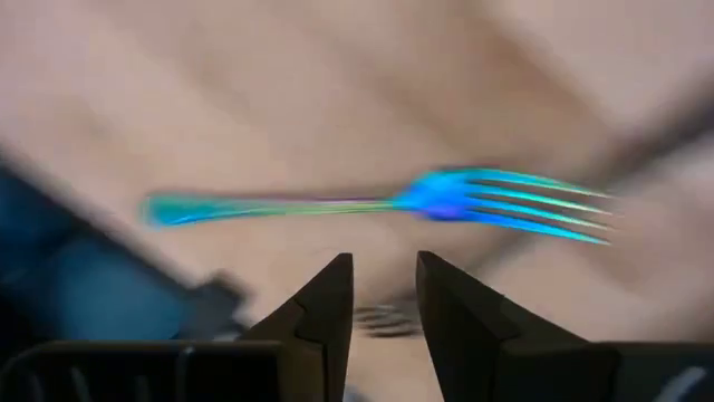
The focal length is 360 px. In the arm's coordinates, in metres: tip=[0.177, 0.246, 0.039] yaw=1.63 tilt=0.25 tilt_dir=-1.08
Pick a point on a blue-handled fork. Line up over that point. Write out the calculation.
Blue-handled fork: at (457, 194)
Where the gripper would land: (405, 196)
Error right in the picture ≈ 0.020 m
Error up in the picture ≈ 0.003 m
Picture right, in the arm's axes = (cos(yaw), sin(yaw)) = (cos(1.63), sin(1.63)) = (-0.059, 0.998)
Picture up, in the arm's axes = (-sin(yaw), cos(yaw)) = (-0.998, -0.059)
Move = error right × picture right + error up × picture up = 0.020 × (-0.059, 0.998) + 0.003 × (-0.998, -0.059) = (-0.004, 0.020) m
New position = tip + move = (0.177, 0.246) + (-0.004, 0.020) = (0.173, 0.266) m
Length of the move = √((-0.004)² + 0.020²) = 0.02040 m
Lined up already (within 0.02 m)? 0.02040 ≥ 0.02, so no
